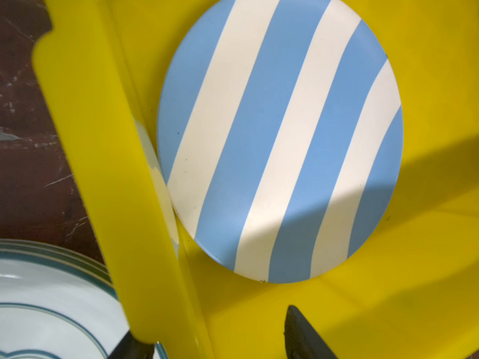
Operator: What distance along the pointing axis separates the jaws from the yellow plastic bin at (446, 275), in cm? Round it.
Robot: 5 cm.
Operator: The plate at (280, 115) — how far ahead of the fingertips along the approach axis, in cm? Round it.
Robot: 11 cm.
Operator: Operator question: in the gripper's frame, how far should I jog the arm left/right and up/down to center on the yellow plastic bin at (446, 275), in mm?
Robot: 150 mm right, 29 mm down.
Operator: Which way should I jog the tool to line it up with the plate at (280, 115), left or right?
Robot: Right.
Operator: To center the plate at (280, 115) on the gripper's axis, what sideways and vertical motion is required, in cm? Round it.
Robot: 5 cm right, 5 cm up.
